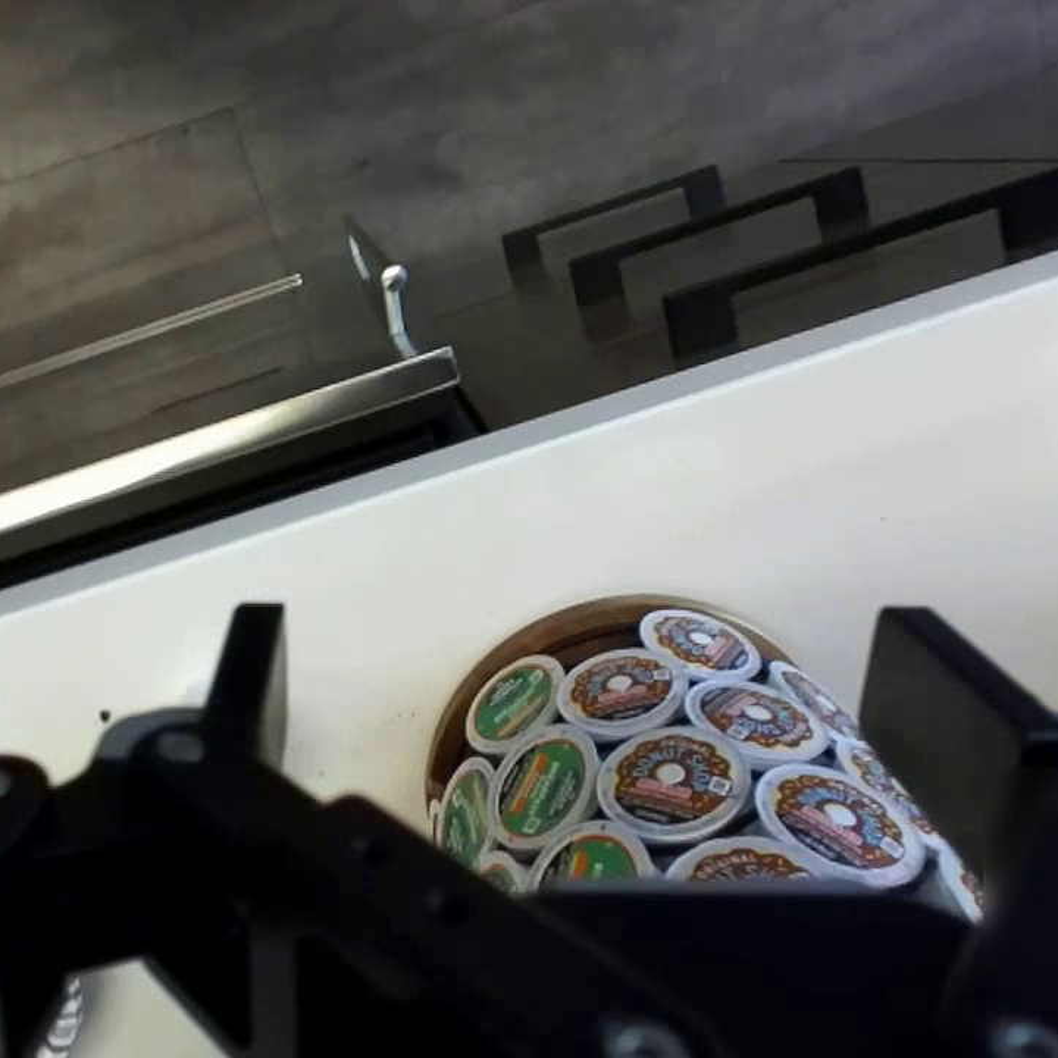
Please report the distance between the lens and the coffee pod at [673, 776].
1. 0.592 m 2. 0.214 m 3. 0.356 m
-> 3. 0.356 m
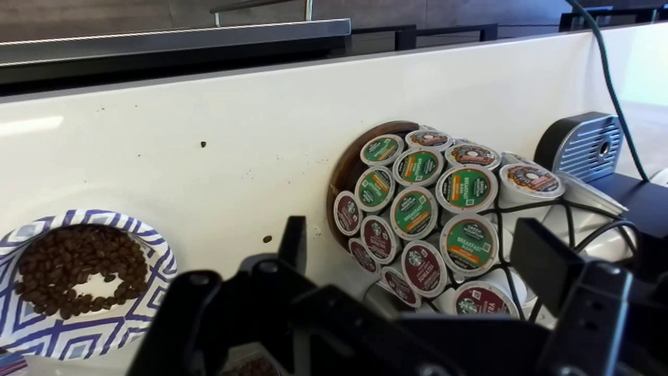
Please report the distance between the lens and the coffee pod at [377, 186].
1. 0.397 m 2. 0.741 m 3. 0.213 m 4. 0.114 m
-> 1. 0.397 m
